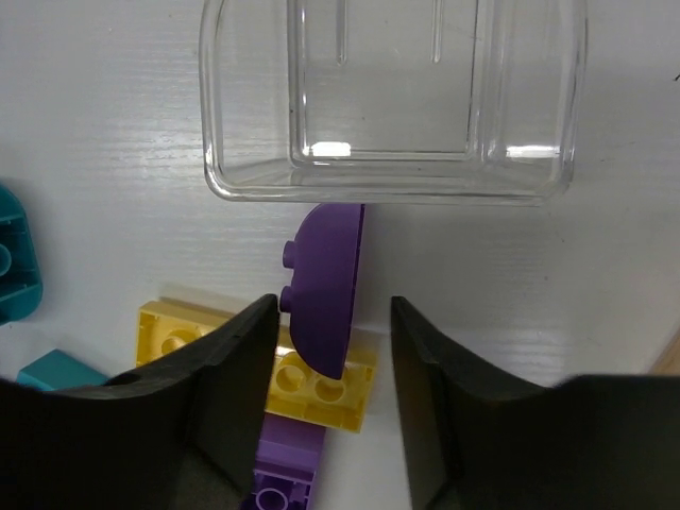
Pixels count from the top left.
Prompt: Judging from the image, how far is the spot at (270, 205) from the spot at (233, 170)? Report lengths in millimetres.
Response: Approx. 19 mm

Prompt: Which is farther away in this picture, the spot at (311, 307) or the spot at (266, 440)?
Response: The spot at (266, 440)

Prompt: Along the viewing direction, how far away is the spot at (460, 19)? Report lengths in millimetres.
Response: Approx. 139 mm

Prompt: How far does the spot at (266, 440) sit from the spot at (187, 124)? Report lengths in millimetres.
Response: Approx. 125 mm

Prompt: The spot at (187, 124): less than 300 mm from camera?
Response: Yes

